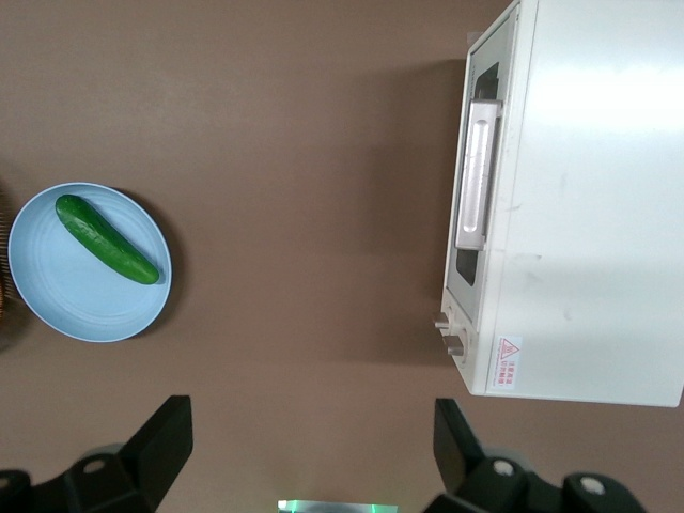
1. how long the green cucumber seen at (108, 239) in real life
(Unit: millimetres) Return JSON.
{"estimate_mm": 161}
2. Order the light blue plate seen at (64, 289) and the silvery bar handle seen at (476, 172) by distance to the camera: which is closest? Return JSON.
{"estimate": "silvery bar handle"}
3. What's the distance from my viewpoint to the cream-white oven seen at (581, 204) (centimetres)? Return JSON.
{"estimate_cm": 35.5}
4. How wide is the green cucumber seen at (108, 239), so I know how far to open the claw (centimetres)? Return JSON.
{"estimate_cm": 4.4}
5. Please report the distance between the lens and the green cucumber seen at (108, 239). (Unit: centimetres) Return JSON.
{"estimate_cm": 54.3}
